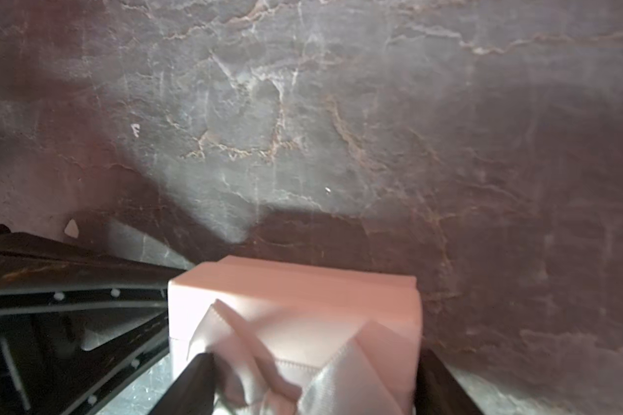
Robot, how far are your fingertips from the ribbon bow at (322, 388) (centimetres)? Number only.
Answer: 1.5
